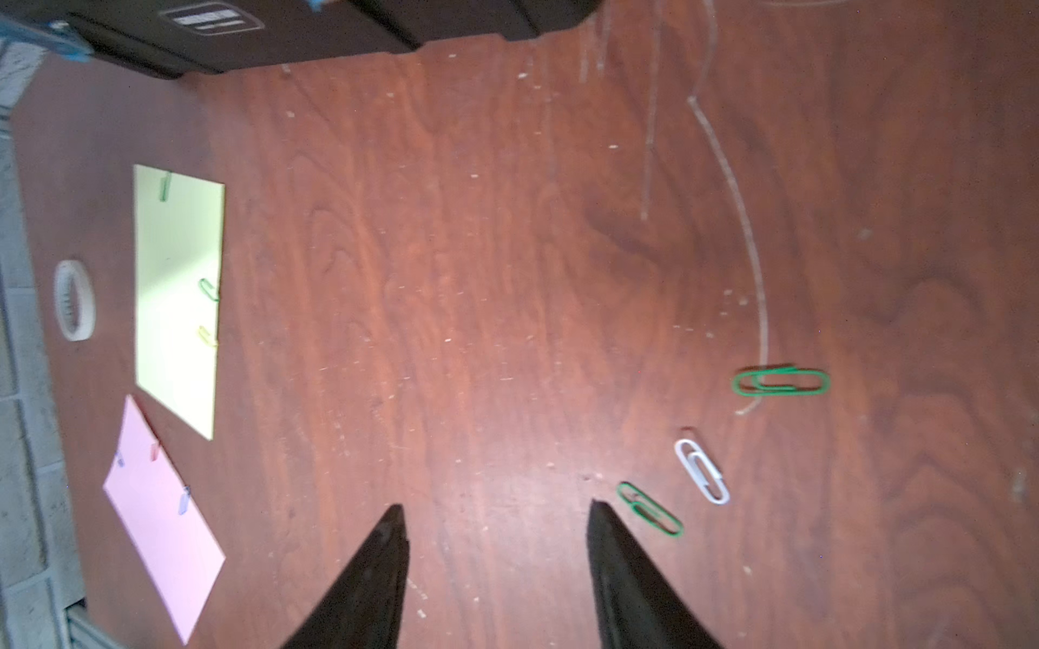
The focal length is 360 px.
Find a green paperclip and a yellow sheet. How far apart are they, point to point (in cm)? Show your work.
Green paperclip: at (644, 505), depth ≈ 15.5 cm
Yellow sheet: at (178, 226), depth ≈ 31.2 cm
Gap across the image ≈ 36.8 cm
Depth gap = 31.2 − 15.5 = 15.7 cm
Total distance = √(gap across the image² + depth gap²) = √(36.8² + 15.7²) = 40.0 cm
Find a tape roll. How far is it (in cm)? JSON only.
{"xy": [73, 293], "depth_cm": 43.5}
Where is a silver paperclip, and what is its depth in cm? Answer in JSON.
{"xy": [687, 458], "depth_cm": 14.7}
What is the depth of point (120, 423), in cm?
40.9
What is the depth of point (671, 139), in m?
0.140
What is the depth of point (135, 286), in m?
0.362
